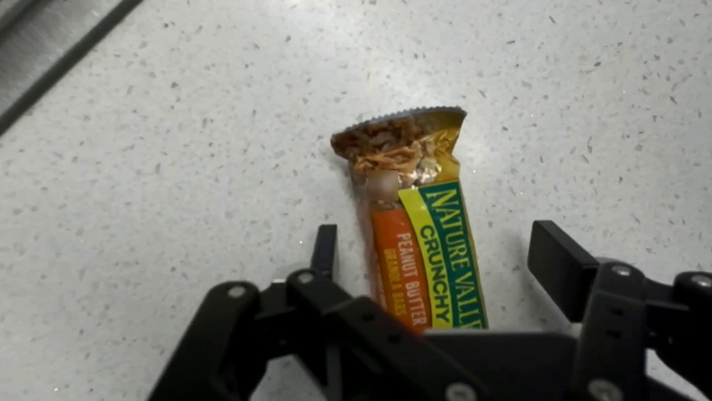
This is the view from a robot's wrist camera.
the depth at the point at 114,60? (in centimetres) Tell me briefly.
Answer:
Looks like 17.7 centimeters.
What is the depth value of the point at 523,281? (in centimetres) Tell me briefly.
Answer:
17.6 centimeters or so.
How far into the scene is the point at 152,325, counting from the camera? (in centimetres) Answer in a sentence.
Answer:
It's 17.0 centimeters away.
